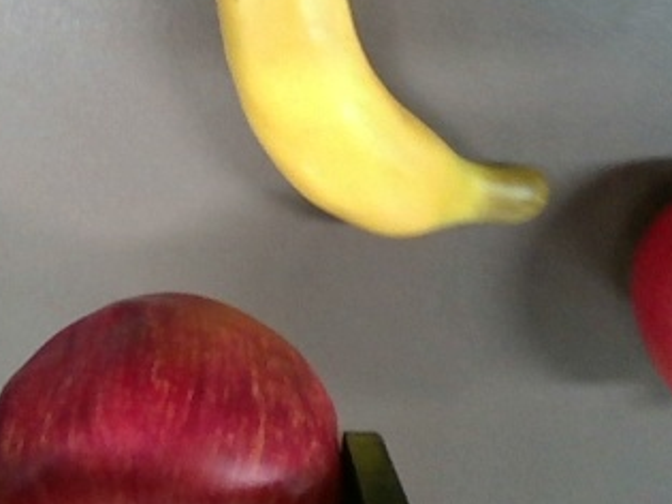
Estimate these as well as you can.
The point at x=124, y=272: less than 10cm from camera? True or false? false
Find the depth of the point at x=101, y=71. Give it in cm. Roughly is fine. From the lens, the point at x=101, y=71 is about 25cm away.
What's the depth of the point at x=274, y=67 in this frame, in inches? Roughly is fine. The point at x=274, y=67 sits 9in from the camera.
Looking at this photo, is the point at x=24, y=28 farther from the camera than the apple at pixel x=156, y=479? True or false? true
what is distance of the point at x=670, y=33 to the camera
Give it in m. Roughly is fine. The point at x=670, y=33 sits 0.27m from the camera.
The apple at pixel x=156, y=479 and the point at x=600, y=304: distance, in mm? The 3D distance between the apple at pixel x=156, y=479 and the point at x=600, y=304 comes to 205mm.
